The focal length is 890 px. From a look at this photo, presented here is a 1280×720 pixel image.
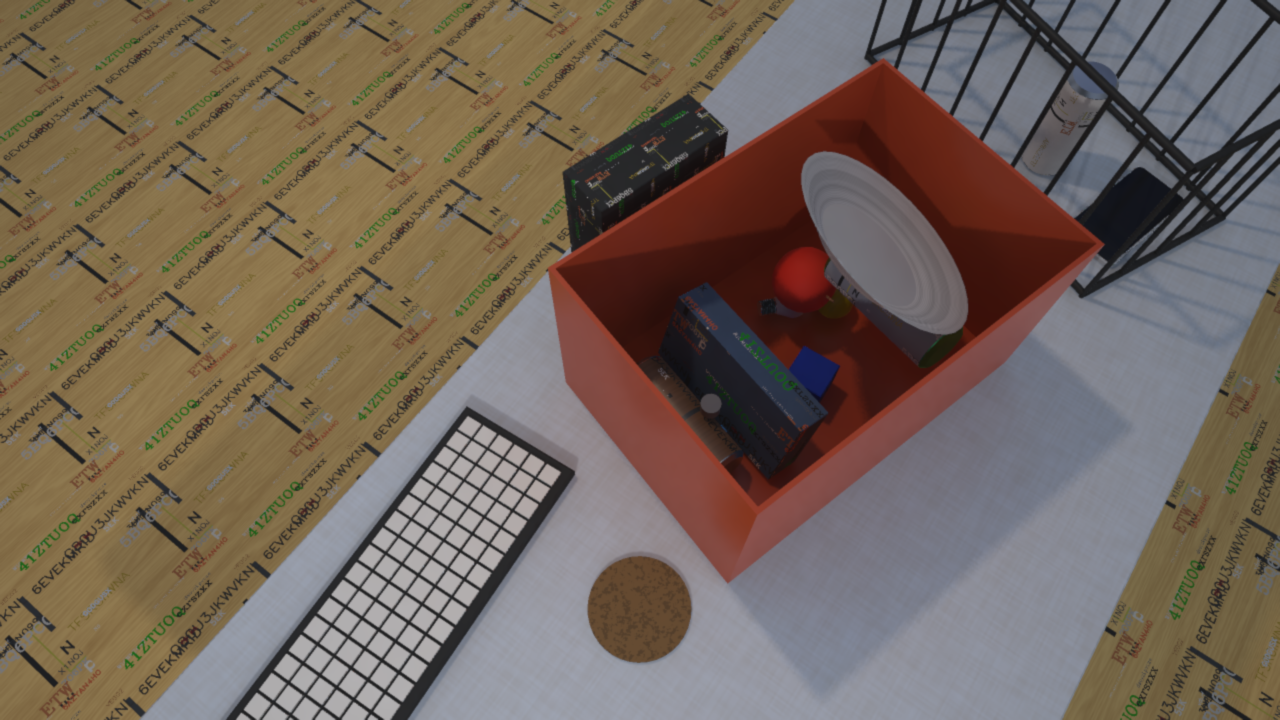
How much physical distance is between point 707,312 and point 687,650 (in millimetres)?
310

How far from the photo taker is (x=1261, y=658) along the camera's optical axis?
4.573 ft

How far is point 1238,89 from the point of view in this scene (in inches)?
43.53

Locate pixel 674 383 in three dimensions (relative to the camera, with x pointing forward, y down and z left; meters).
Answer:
(0.861, 0.023, -0.033)

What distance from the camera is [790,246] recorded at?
0.99 meters

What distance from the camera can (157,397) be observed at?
5.179ft

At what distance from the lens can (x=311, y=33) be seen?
6.475 feet

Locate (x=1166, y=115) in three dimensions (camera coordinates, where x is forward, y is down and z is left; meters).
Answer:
(1.086, -0.298, -0.642)

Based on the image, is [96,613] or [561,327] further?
[96,613]

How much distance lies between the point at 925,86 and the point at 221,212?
136.3 cm

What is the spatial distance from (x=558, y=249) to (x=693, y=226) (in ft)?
3.04

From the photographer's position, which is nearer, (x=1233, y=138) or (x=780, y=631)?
(x=780, y=631)

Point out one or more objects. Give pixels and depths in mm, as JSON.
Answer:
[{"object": "phone", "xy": [1128, 212], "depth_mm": 1011}, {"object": "box", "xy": [740, 380], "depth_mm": 826}]

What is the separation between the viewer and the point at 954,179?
835mm

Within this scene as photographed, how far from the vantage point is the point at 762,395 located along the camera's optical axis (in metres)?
0.81

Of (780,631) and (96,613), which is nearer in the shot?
(780,631)

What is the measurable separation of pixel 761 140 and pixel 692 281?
0.18 m

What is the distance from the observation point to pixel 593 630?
80.5 centimetres
